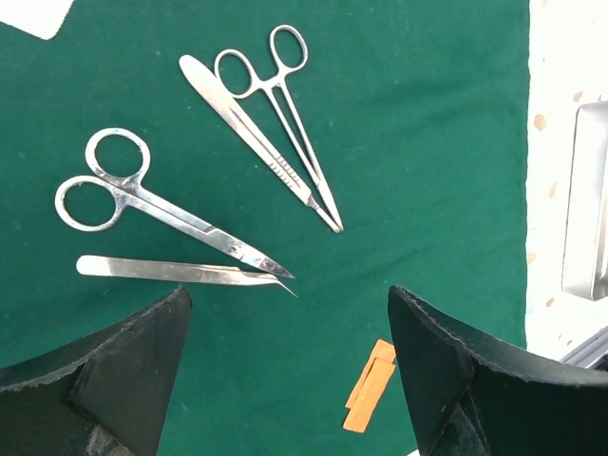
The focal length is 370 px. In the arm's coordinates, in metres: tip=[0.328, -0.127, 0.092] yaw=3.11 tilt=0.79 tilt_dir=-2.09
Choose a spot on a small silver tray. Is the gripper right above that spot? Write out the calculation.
Small silver tray: pixel (585, 247)
Spot straight below the gripper: (236, 252)
Gap right in the image ≈ 0.353 m
Gap up in the image ≈ -0.025 m
Image right, in the arm's axes = (cos(yaw), sin(yaw)) = (cos(3.11), sin(3.11)) = (-1.000, 0.032)
Image up, in the arm's axes = (-sin(yaw), cos(yaw)) = (-0.032, -1.000)
Move = gap right × image right + gap up × image up = 0.353 × (-1.000, 0.032) + (-0.025) × (-0.032, -1.000) = (-0.352, 0.036) m
Goal = tip + move = (0.328, -0.127) + (-0.352, 0.036) = (-0.024, -0.091) m
Distance to move = √((-0.352)² + 0.036²) = 0.354 m
Lined up (within 0.02 m)? 0.354 ≥ 0.02, so no
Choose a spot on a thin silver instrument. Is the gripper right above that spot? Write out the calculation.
Thin silver instrument: pixel (197, 73)
Spot straight below the gripper: (236, 252)
Gap right in the image ≈ -0.020 m
Gap up in the image ≈ 0.097 m
Image right, in the arm's axes = (cos(yaw), sin(yaw)) = (cos(3.11), sin(3.11)) = (-1.000, 0.032)
Image up, in the arm's axes = (-sin(yaw), cos(yaw)) = (-0.032, -1.000)
Move = gap right × image right + gap up × image up = -0.020 × (-1.000, 0.032) + 0.097 × (-0.032, -1.000) = (0.017, -0.098) m
Goal = tip + move = (0.328, -0.127) + (0.017, -0.098) = (0.345, -0.225) m
Distance to move = √(0.017² + (-0.098)²) = 0.099 m
Lined up (within 0.02 m)? 0.099 ≥ 0.02, so no
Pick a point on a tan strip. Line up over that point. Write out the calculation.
Tan strip: pixel (374, 385)
Spot straight below the gripper: (236, 252)
Gap right in the image ≈ 0.107 m
Gap up in the image ≈ -0.117 m
Image right, in the arm's axes = (cos(yaw), sin(yaw)) = (cos(3.11), sin(3.11)) = (-1.000, 0.032)
Image up, in the arm's axes = (-sin(yaw), cos(yaw)) = (-0.032, -1.000)
Move = gap right × image right + gap up × image up = 0.107 × (-1.000, 0.032) + (-0.117) × (-0.032, -1.000) = (-0.103, 0.120) m
Goal = tip + move = (0.328, -0.127) + (-0.103, 0.120) = (0.225, -0.007) m
Distance to move = √((-0.103)² + 0.120²) = 0.158 m
Lined up before the move (within 0.02 m)? 0.158 ≥ 0.02, so no
